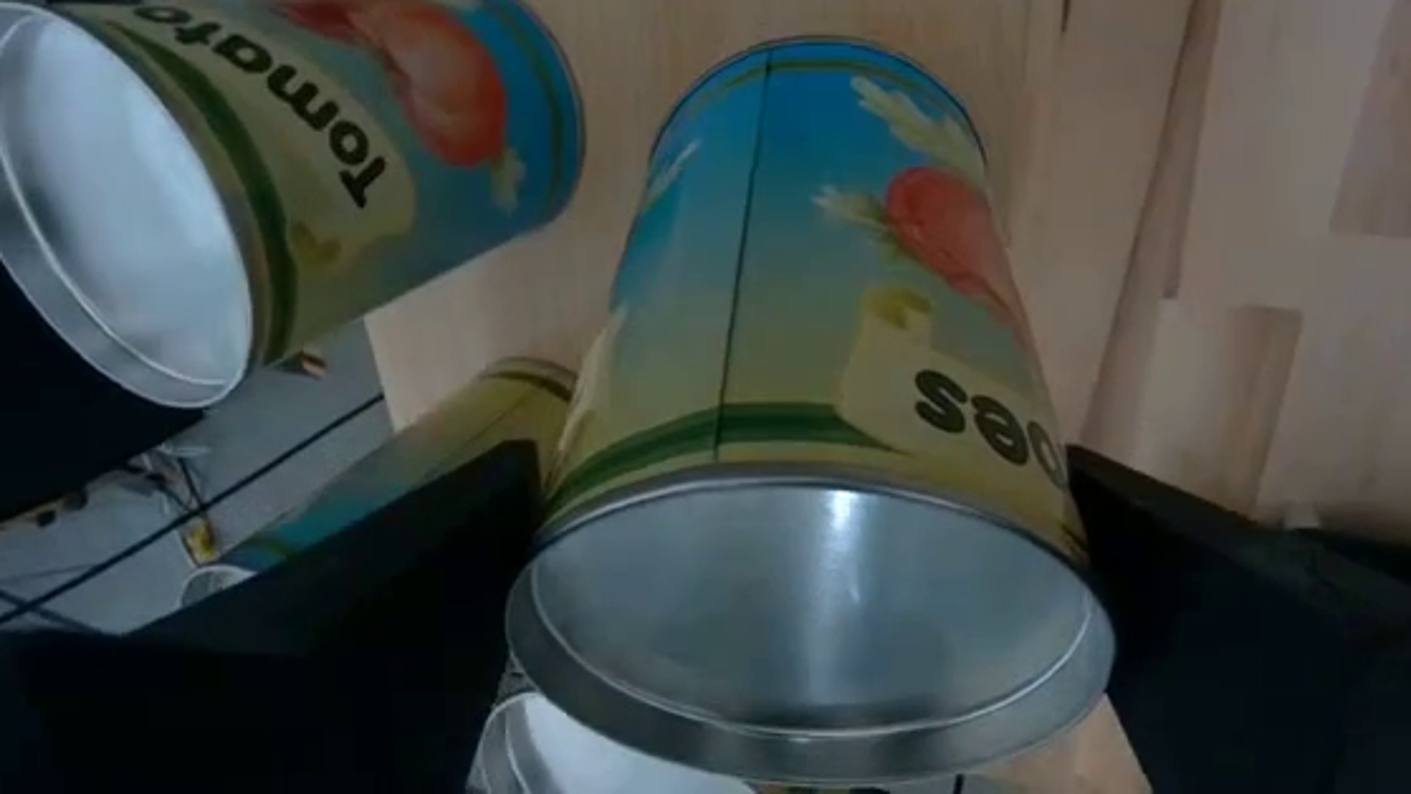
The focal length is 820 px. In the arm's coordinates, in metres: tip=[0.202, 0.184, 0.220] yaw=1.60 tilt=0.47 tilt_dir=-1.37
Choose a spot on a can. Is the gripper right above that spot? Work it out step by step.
Can: pixel (241, 163)
Going straight down, the gripper lands at: (1048, 160)
Error right in the image ≈ -0.084 m
Error up in the image ≈ 0.038 m
Image right, in the arm's axes = (cos(yaw), sin(yaw)) = (cos(1.60), sin(1.60)) = (-0.029, 1.000)
Image up, in the arm's axes = (-sin(yaw), cos(yaw)) = (-1.000, -0.029)
Move = error right * image right + error up * image up = -0.084 * (-0.029, 1.000) + 0.038 * (-1.000, -0.029) = (-0.036, -0.085) m
Goal = tip + move = (0.202, 0.184) + (-0.036, -0.085) = (0.166, 0.099) m
Length of the move = sqrt((-0.036)^2 + (-0.085)^2) = 0.092 m
Lined up (within 0.02 m)? 0.092 >= 0.02, so no
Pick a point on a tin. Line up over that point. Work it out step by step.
Tin: pixel (512, 403)
Going straight down, the gripper lands at: (1048, 160)
Error right in the image ≈ -0.108 m
Error up in the image ≈ -0.042 m
Image right, in the arm's axes = (cos(yaw), sin(yaw)) = (cos(1.60), sin(1.60)) = (-0.029, 1.000)
Image up, in the arm's axes = (-sin(yaw), cos(yaw)) = (-1.000, -0.029)
Move = error right * image right + error up * image up = -0.108 * (-0.029, 1.000) + (-0.042) * (-1.000, -0.029) = (0.045, -0.107) m
Goal = tip + move = (0.202, 0.184) + (0.045, -0.107) = (0.247, 0.077) m
Length of the move = sqrt(0.045^2 + (-0.107)^2) = 0.116 m
Already lined up (within 0.02 m)? 0.116 >= 0.02, so no
